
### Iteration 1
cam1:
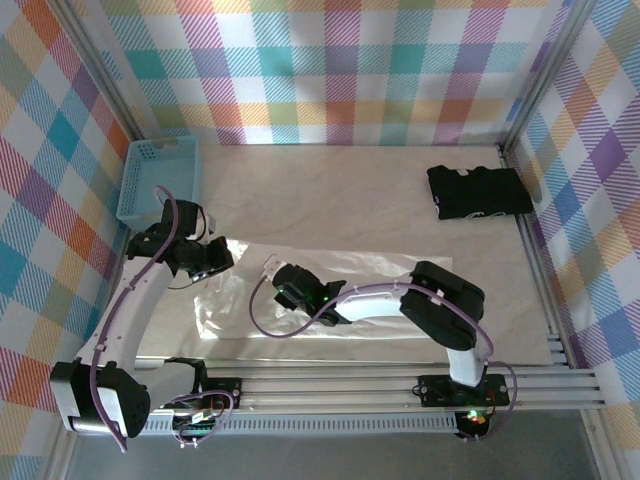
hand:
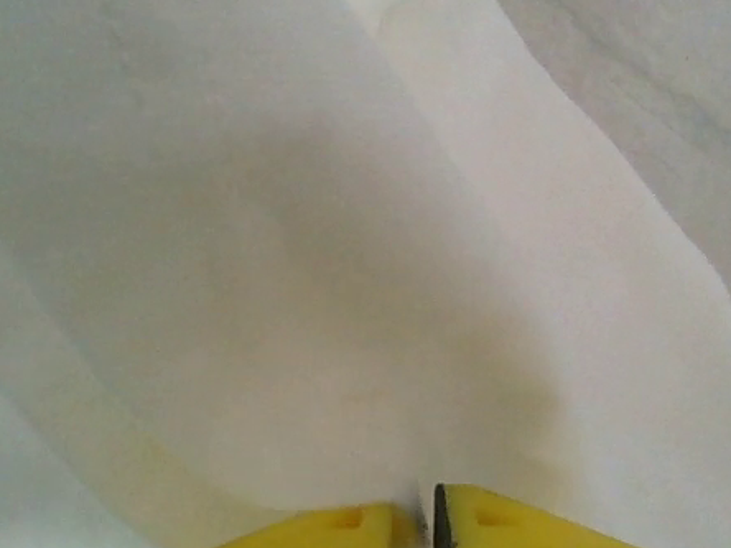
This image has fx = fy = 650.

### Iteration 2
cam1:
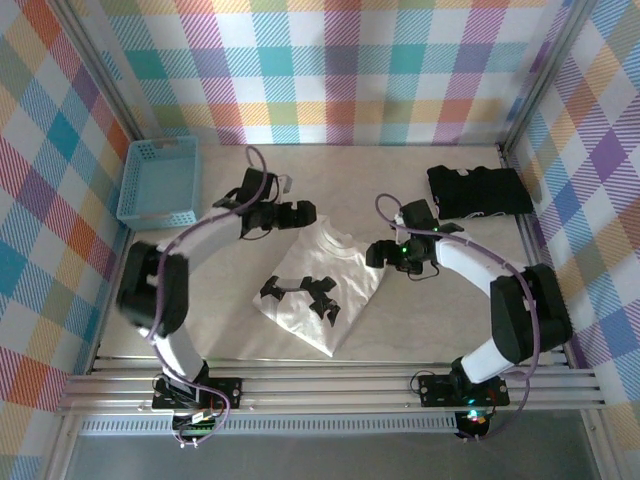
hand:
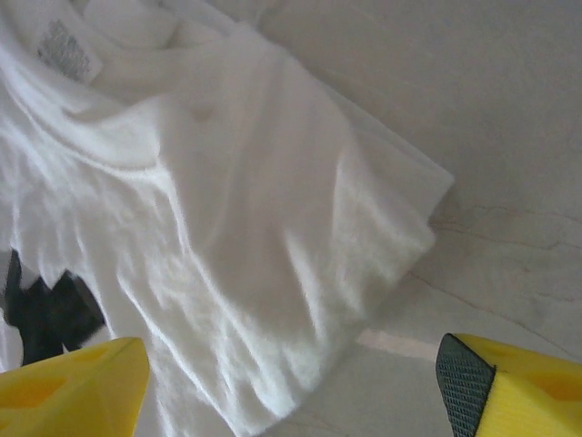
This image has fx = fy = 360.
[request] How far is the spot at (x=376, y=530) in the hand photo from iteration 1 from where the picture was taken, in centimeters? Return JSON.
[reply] {"estimate_cm": 7.5}
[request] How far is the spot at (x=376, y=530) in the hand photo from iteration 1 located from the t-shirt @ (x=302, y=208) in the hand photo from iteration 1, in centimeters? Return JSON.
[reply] {"estimate_cm": 8.3}
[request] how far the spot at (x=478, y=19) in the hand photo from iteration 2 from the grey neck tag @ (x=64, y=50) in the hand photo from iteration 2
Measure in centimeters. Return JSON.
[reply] {"estimate_cm": 15.3}
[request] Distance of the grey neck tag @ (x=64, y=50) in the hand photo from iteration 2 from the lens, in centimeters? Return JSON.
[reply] {"estimate_cm": 14.4}
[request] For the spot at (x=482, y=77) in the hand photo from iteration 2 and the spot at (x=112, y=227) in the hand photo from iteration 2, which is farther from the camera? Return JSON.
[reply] {"estimate": "spot at (x=112, y=227) in the hand photo from iteration 2"}
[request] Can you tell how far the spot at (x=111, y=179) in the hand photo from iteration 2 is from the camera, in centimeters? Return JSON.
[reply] {"estimate_cm": 16.0}
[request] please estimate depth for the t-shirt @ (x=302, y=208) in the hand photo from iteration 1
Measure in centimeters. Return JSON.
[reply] {"estimate_cm": 14.4}
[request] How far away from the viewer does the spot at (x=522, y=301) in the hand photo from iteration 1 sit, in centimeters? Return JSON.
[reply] {"estimate_cm": 15.5}
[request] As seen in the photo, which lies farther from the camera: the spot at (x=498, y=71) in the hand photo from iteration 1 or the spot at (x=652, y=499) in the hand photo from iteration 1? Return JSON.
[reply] {"estimate": "spot at (x=498, y=71) in the hand photo from iteration 1"}
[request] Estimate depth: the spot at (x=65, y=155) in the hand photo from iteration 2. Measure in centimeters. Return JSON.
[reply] {"estimate_cm": 16.4}
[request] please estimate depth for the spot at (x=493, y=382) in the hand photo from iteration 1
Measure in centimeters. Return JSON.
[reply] {"estimate_cm": 14.4}
